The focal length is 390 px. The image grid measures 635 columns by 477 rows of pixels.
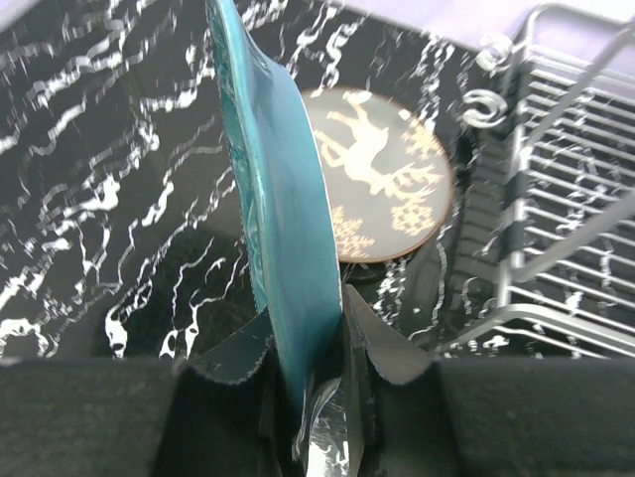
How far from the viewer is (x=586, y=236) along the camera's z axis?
0.762ft

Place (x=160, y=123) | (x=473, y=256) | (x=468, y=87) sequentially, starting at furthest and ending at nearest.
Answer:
(x=468, y=87), (x=160, y=123), (x=473, y=256)

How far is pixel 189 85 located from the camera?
45.9 cm

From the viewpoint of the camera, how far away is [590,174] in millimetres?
473

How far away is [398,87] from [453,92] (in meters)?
0.076

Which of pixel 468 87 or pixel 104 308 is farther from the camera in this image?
pixel 468 87

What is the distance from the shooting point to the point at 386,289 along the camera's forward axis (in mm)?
374

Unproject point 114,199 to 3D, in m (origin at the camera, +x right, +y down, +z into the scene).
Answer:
(-0.205, -0.043, 0.382)

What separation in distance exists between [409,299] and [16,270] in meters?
0.357

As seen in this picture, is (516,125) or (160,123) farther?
(160,123)

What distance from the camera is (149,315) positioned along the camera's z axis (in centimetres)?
10.9

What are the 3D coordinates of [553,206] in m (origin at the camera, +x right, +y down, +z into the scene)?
(0.268, -0.042, 0.445)

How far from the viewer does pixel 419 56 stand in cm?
53.5

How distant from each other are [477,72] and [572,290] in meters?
0.321

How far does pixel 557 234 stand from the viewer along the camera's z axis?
1.408 feet

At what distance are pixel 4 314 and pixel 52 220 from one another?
0.303 feet

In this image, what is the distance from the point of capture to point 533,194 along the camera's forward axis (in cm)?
45.1
